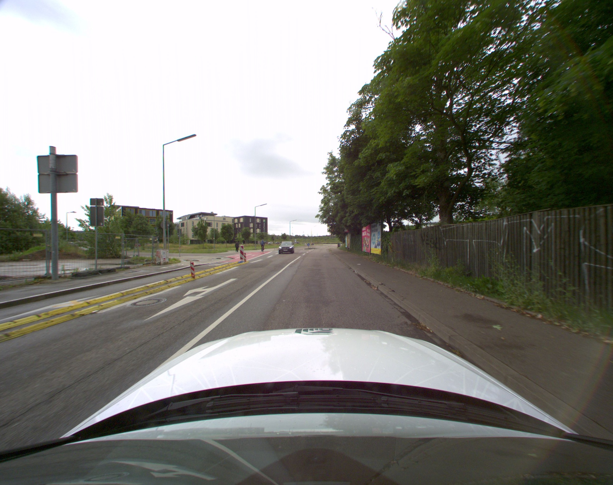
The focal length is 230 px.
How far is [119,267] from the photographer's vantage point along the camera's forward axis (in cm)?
1271

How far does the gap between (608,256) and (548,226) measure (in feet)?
3.66

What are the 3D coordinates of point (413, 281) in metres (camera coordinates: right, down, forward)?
(3.45, 1.34, 7.69)

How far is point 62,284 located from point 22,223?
1338 inches

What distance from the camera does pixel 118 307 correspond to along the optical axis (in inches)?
221

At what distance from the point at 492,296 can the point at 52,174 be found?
15082 millimetres

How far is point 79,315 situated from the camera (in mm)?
4940

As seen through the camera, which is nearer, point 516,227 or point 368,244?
point 516,227

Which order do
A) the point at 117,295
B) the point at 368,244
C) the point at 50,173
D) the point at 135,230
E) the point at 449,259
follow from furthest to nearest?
the point at 135,230 > the point at 368,244 > the point at 50,173 > the point at 449,259 > the point at 117,295

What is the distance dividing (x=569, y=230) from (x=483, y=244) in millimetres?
2255

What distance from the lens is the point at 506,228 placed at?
19.1ft

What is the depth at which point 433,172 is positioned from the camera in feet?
21.5

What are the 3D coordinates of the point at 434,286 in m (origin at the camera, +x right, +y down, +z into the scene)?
(3.73, 1.34, 6.92)

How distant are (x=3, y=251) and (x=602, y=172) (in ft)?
162

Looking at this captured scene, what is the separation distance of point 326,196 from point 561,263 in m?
20.7

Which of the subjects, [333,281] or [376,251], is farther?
[376,251]

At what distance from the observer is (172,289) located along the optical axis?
7.62 metres

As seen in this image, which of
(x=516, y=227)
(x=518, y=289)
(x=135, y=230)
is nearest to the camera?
(x=518, y=289)

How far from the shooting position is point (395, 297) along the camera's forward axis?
5874 mm

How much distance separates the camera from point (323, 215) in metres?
29.2

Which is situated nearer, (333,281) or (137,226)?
(333,281)

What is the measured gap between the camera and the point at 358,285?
7.76 metres

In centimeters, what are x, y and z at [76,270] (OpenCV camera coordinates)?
(-1032, 125, 1011)
